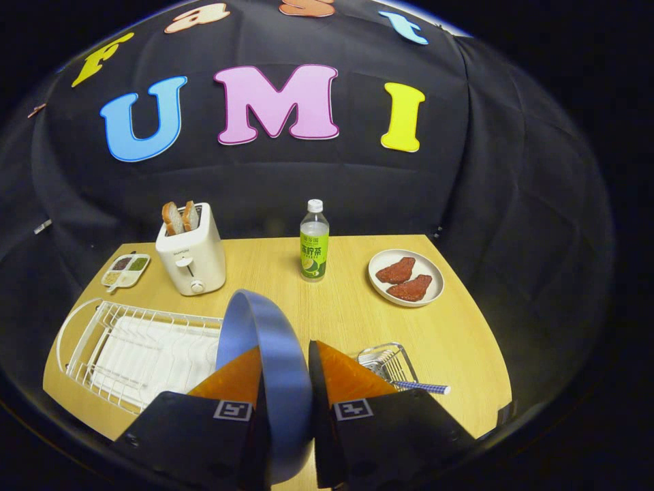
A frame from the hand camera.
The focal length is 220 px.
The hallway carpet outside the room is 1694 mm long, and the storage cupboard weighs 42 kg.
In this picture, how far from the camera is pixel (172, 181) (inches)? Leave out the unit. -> 19.6
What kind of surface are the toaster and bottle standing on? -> A light wooden table
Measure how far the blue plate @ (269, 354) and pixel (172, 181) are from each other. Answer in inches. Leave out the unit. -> 25.0
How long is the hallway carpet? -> 1694 mm
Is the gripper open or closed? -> Closed on a blue dish
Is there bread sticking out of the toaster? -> Yes, there are slices of bread in the toaster.
